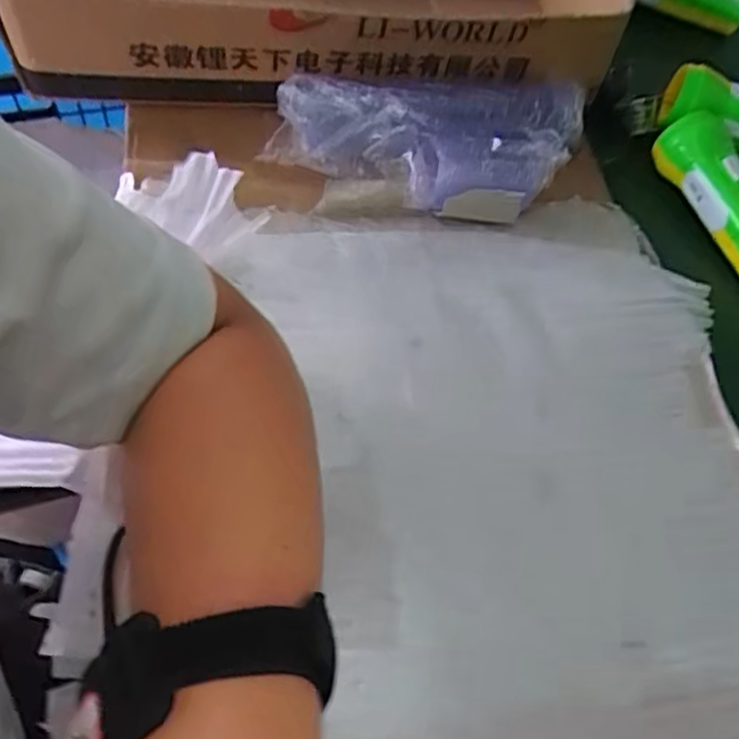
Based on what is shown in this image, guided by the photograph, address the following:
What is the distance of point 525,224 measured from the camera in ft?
1.51

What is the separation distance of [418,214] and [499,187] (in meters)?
0.05

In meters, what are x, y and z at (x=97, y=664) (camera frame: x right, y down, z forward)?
(-0.082, 0.089, 0.213)

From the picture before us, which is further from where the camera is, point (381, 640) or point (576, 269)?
point (576, 269)

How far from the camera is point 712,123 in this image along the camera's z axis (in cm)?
50.2

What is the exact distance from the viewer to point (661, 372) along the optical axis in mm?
407

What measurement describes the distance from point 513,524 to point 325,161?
24.8cm

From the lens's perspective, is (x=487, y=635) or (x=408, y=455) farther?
(x=408, y=455)

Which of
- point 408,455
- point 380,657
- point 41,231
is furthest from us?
point 408,455

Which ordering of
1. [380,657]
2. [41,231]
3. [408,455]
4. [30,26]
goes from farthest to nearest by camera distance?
[30,26]
[408,455]
[380,657]
[41,231]

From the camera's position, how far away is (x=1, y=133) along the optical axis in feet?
0.73

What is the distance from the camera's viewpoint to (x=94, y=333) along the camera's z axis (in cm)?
23.8

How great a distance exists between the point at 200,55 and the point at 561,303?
27.3 cm

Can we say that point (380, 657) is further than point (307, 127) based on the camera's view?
No

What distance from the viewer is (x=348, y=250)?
43.1 centimetres

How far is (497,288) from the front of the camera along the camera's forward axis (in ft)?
1.39

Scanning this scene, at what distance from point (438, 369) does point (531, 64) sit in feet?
0.76

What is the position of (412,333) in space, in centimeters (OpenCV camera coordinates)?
(2.4, -2.0, 39.8)

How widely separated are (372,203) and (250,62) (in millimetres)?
119

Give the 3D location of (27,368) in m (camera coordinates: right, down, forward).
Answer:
(-0.111, 0.000, 0.229)

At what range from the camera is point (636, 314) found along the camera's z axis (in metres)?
0.42

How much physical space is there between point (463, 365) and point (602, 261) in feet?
0.41

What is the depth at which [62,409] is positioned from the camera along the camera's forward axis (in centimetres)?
24.7
